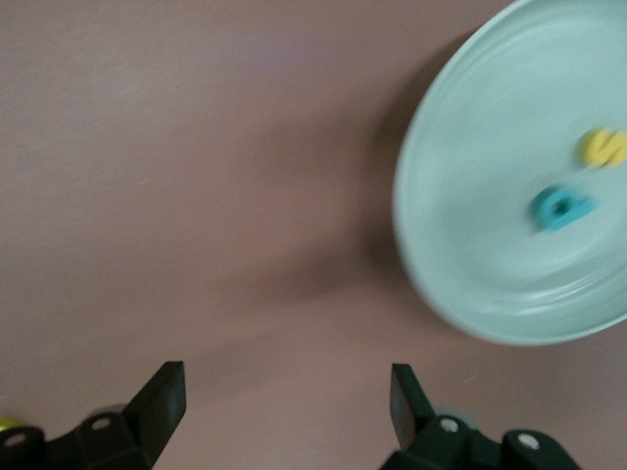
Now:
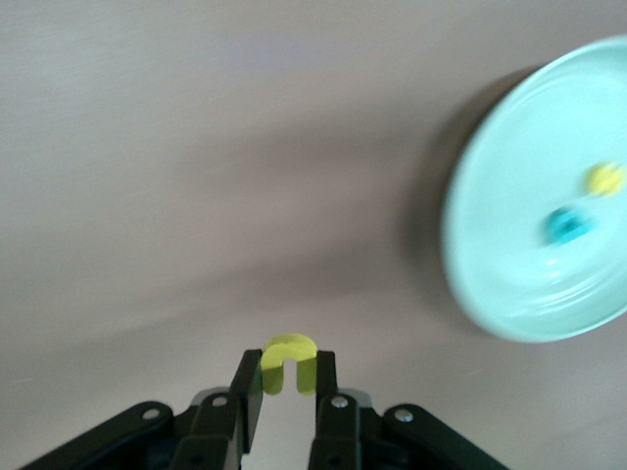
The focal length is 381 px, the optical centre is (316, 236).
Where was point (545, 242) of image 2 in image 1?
[535, 228]
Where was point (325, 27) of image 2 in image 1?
[233, 13]
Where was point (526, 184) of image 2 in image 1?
[501, 162]
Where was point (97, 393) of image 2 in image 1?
[70, 406]
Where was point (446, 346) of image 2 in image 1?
[431, 350]
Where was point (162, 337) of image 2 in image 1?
[121, 350]
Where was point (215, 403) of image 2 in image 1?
on the gripper
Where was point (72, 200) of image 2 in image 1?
[10, 222]
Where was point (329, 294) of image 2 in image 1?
[287, 300]
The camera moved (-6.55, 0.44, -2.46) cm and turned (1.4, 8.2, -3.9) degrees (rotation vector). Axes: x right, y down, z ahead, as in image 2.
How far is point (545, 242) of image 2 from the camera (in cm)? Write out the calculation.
In image 1: (535, 228)
Lens distortion: small
Without the rotation = (535, 228) rotated by (-1.4, -8.2, 3.9) degrees = (467, 250)
Disparity in x = 467 − 545 = -78 px
Pixels from centre = 467 − 316 = 151 px
Depth = (focal length × move right − pixels from centre × move ahead) ÷ disparity = (381 × (-6.55) − 151 × (-2.46)) ÷ (-78) = (-2495.55 − (-371.46)) ÷ (-78) = -2124.09 ÷ (-78) = 27.2 cm
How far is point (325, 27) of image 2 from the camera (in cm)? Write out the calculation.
In image 1: (233, 13)
Lens distortion: small
Without the rotation = (233, 13) rotated by (-1.4, -8.2, 3.9) degrees = (191, 10)
Disparity in x = 191 − 325 = -134 px
Pixels from centre = 191 − 316 = -125 px
Depth = (focal length × move right − pixels from centre × move ahead) ÷ disparity = (381 × (-6.55) − (-125) × (-2.46)) ÷ (-134) = (-2495.55 − 307.5) ÷ (-134) = -2803.05 ÷ (-134) = 20.9 cm
